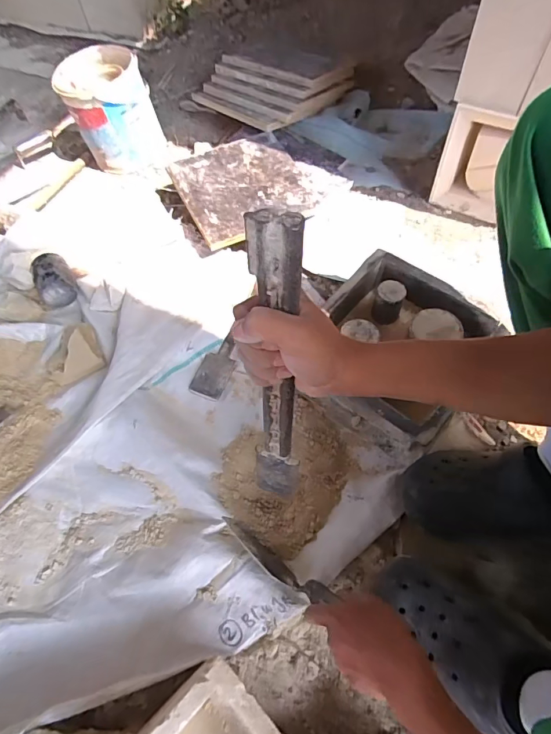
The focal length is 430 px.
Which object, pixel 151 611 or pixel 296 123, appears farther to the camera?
pixel 296 123

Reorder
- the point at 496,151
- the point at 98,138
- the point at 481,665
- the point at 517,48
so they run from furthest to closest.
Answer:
the point at 98,138 > the point at 496,151 > the point at 517,48 > the point at 481,665

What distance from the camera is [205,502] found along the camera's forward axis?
2.048 ft

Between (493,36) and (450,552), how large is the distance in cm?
72.8

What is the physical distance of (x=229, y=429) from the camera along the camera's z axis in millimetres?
692

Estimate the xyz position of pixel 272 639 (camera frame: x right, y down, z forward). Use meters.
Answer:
(-0.003, 0.345, 0.542)

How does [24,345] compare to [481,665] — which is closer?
[481,665]

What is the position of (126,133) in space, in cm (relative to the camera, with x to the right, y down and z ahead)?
(-31.6, -49.6, 90.7)

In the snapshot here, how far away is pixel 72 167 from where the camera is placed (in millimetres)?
987

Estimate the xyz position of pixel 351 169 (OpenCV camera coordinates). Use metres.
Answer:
(0.164, -0.427, 0.926)

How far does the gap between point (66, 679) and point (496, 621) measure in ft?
1.755

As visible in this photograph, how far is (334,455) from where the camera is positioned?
2.170 ft

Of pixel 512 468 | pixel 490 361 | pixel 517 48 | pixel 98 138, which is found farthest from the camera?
pixel 98 138

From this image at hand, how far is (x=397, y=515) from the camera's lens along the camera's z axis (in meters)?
0.587

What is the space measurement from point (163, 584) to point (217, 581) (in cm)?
7.3

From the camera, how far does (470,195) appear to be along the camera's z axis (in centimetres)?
82.6

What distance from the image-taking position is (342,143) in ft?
3.143

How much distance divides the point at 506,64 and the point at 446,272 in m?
0.327

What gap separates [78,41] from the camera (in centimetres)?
123.8

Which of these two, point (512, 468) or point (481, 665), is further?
point (512, 468)

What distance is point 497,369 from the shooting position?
0.329 metres

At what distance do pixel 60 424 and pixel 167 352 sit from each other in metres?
0.209

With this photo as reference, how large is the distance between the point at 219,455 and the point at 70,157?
811 millimetres
